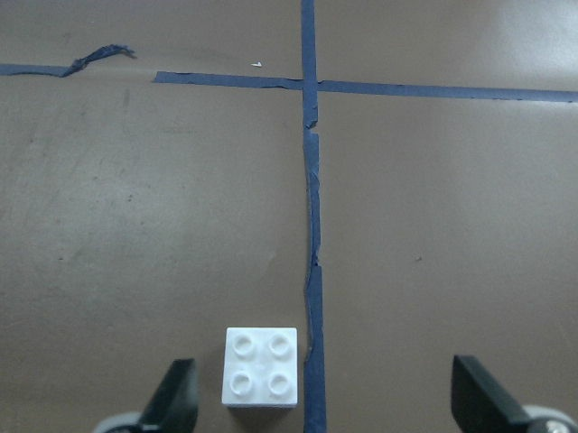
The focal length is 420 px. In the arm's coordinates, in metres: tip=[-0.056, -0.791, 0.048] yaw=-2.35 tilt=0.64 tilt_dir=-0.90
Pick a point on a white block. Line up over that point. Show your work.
White block: at (259, 374)
Going straight down, the gripper lands at: (309, 385)
Offset right in the picture ~ -0.023 m
Offset up in the picture ~ 0.001 m
Picture right, in the arm's axes = (cos(yaw), sin(yaw)) = (cos(-2.35), sin(-2.35)) = (-0.703, -0.711)
Picture up, in the arm's axes = (-sin(yaw), cos(yaw)) = (0.711, -0.703)
Move = offset right * picture right + offset up * picture up = -0.023 * (-0.703, -0.711) + 0.001 * (0.711, -0.703) = (0.017, 0.016) m
New position = tip + move = (-0.056, -0.791) + (0.017, 0.016) = (-0.039, -0.775) m
Length of the move = sqrt(0.017**2 + 0.016**2) = 0.023 m
Lined up before the move (within 0.02 m)? 0.023 >= 0.02, so no
